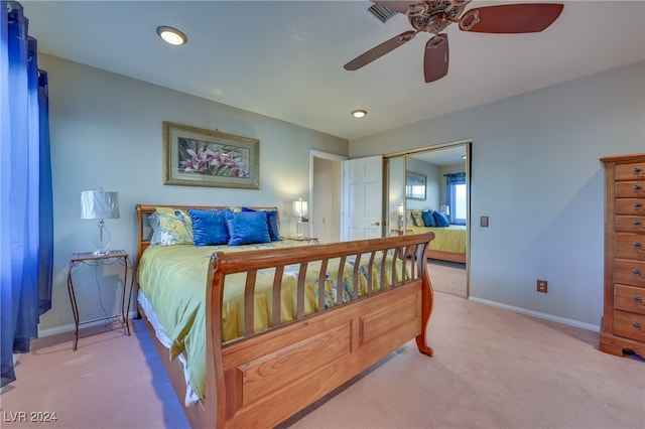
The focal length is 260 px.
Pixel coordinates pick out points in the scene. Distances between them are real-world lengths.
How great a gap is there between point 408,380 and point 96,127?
3471 mm

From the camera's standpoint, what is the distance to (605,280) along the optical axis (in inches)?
81.3

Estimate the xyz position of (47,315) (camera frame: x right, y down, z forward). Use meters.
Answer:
(-2.44, 0.90, 2.29)

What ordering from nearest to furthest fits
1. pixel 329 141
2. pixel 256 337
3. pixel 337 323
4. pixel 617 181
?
pixel 256 337, pixel 337 323, pixel 617 181, pixel 329 141

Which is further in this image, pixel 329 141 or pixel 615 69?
pixel 329 141

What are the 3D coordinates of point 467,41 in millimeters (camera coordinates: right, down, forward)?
(1137, -1359, 2029)

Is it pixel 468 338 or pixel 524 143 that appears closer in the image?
pixel 468 338

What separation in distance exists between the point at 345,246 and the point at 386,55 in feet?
5.92

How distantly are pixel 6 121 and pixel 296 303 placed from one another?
70.5 inches

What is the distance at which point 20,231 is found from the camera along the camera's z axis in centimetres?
152

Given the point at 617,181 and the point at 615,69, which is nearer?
the point at 617,181

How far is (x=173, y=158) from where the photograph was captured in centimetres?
294

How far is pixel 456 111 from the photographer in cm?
345

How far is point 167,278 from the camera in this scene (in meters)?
1.63

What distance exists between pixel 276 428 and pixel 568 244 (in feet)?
10.3

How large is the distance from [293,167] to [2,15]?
301 centimetres

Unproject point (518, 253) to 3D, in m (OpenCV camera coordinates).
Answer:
(2.25, 0.44, 2.96)

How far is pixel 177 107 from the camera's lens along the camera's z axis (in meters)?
2.97

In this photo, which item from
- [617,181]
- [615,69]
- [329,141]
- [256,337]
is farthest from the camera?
[329,141]

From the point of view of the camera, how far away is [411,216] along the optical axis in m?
5.04

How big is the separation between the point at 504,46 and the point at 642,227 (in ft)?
5.63

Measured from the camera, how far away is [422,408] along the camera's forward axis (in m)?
1.48

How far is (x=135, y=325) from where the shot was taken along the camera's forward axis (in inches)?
99.8
